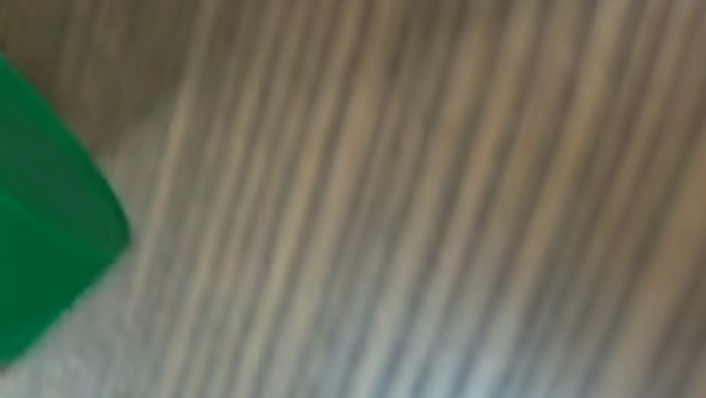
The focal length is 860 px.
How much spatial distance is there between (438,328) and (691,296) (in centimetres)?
5.7

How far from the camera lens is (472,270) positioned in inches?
7.12

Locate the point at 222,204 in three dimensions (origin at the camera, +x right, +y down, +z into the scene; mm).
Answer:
(-26, 1, 164)

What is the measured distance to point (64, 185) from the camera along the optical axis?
114mm

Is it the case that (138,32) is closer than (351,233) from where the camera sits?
Yes

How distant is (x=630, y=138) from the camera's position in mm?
181

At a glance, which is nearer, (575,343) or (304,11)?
(304,11)

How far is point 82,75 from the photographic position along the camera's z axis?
151 mm

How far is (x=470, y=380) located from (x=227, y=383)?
2.08 inches

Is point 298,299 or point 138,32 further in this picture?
point 298,299

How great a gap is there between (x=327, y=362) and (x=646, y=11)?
0.09m

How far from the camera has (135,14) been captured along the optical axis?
0.15 meters

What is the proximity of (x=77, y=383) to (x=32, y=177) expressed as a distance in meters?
0.07

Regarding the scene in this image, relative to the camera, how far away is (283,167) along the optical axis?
165 mm

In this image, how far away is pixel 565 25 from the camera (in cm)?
17.1

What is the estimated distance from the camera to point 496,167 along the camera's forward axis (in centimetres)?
17.6

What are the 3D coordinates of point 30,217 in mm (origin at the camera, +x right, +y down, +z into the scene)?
(-38, 2, 96)

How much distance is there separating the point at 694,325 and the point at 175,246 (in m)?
0.12

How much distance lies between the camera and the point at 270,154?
0.537 ft

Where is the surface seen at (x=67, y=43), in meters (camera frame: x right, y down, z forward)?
(-0.051, -0.028, 0.149)

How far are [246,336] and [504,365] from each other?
57 millimetres
